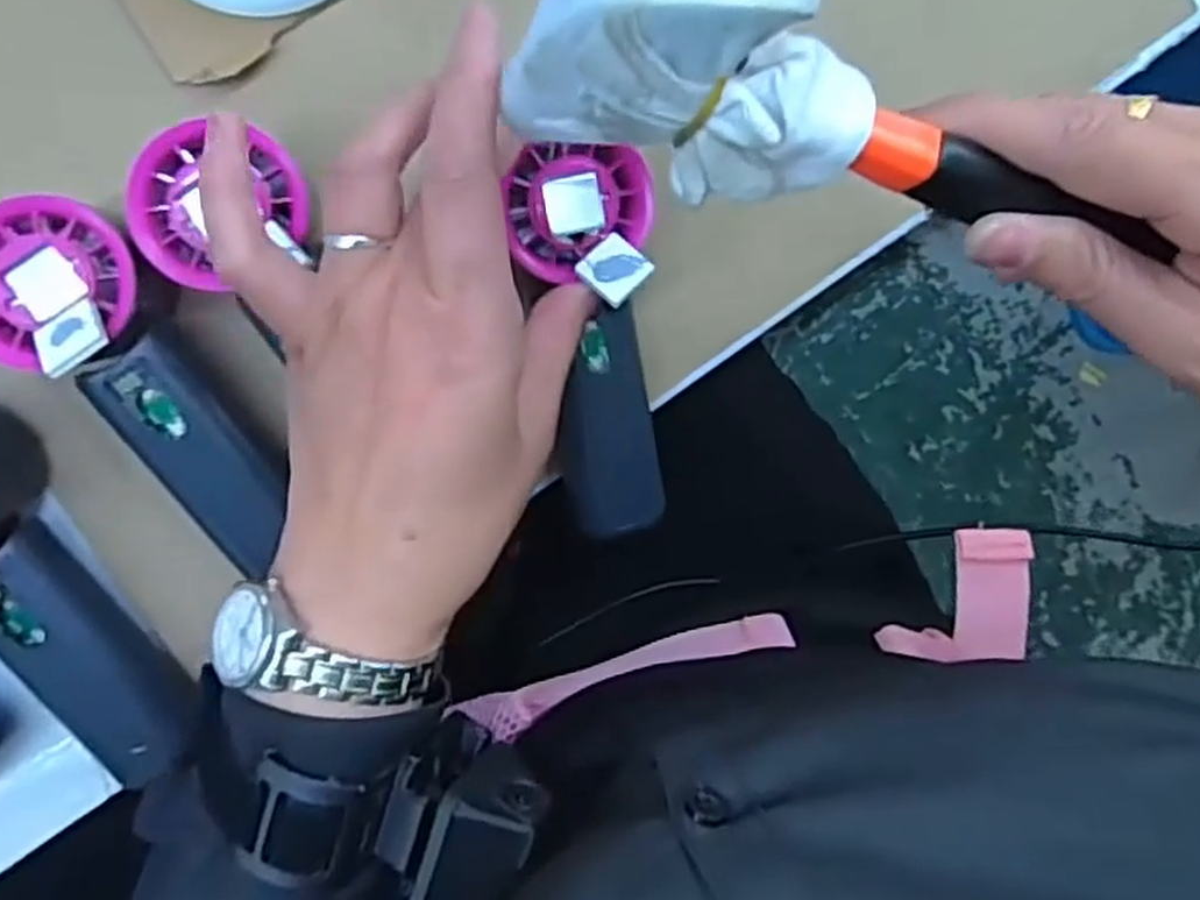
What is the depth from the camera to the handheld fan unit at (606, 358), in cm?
33.7
